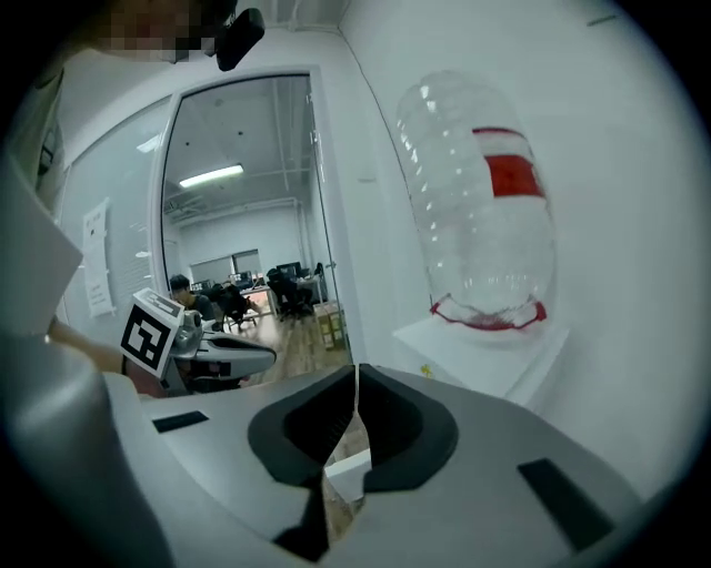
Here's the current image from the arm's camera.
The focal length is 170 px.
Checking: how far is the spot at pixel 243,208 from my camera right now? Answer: 363.5 cm
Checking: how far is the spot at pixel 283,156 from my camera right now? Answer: 266.4 cm
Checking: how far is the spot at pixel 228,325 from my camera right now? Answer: 336.0 cm
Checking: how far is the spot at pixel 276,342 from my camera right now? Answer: 245.1 cm
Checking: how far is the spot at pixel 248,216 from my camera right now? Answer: 377.9 cm
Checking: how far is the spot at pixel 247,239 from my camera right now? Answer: 385.0 cm
